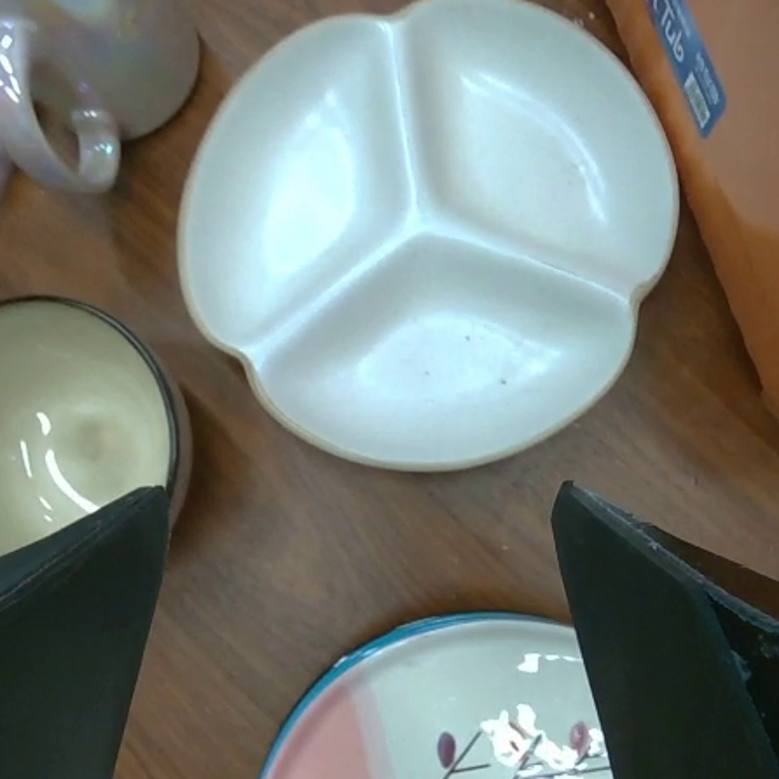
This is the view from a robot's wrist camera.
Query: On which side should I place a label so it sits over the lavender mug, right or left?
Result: Left.
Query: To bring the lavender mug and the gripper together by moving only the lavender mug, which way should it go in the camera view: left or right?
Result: Right.
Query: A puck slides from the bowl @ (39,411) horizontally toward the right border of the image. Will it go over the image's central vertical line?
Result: Yes.
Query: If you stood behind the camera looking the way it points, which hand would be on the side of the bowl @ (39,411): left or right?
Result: Left.
